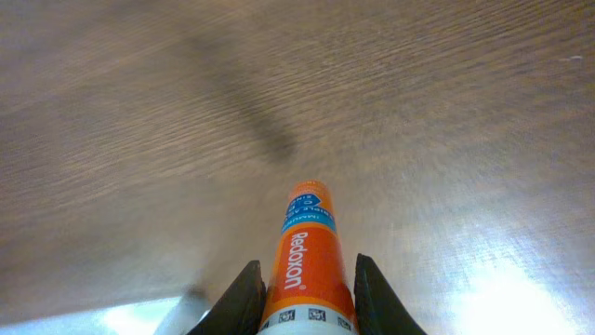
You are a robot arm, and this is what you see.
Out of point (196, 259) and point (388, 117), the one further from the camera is point (196, 259).
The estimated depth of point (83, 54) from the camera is 24.5 cm.
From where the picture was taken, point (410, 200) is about 22.8 cm away.
